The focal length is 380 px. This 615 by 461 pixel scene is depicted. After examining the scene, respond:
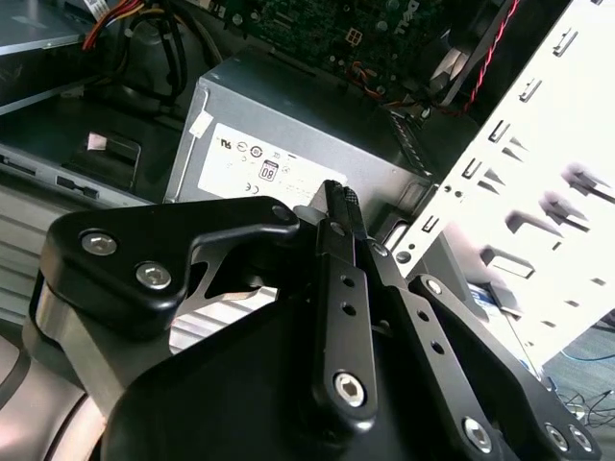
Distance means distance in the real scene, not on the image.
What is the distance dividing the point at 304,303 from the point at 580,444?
0.205 feet

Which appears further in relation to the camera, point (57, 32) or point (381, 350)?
point (57, 32)

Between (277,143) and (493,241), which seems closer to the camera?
(277,143)

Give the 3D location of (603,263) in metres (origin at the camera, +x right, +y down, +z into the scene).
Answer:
(0.344, 0.041, 0.435)

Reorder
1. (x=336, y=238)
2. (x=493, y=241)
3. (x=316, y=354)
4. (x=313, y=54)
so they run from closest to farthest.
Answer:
1. (x=316, y=354)
2. (x=336, y=238)
3. (x=313, y=54)
4. (x=493, y=241)

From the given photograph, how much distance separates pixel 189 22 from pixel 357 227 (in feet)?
0.832

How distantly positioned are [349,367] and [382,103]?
299 mm

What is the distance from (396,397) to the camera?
75 millimetres

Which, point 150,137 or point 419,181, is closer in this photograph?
point 419,181

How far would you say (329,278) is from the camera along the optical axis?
91 millimetres

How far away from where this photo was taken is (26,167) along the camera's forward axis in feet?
0.691

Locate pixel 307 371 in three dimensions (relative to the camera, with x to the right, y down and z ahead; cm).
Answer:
(0.0, 2.5, 6.7)

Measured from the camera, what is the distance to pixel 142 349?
0.231 ft

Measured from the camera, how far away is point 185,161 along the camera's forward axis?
21.7 centimetres

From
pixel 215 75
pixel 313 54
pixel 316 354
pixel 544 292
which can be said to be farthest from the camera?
pixel 544 292

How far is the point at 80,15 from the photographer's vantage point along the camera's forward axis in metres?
0.298

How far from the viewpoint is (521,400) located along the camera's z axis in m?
0.081

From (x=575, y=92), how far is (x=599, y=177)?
9.4 centimetres

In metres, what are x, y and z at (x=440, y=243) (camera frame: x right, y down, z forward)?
(0.132, 0.015, 0.375)

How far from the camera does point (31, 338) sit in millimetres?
82

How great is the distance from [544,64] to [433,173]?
0.077 metres

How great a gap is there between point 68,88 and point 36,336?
0.277m

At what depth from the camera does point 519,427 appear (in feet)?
0.254
